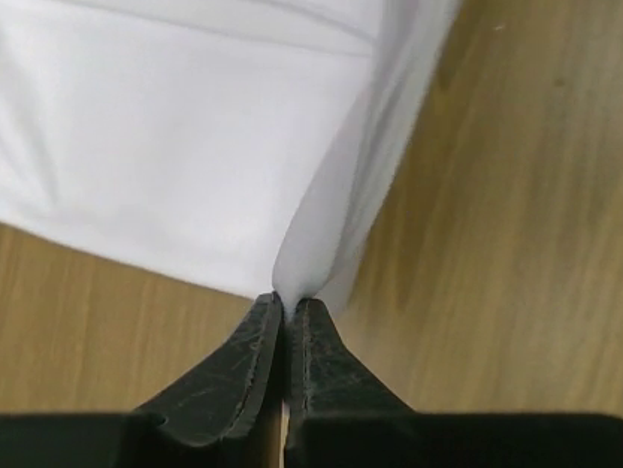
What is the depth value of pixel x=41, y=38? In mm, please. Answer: Looks like 285 mm.
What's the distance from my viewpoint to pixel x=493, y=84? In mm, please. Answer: It's about 250 mm away.
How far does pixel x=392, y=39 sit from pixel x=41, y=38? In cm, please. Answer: I get 17.0 cm.
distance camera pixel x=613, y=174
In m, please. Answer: About 0.244 m.
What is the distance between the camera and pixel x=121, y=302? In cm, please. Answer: That's 28.4 cm.
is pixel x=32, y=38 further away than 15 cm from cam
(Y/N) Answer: Y
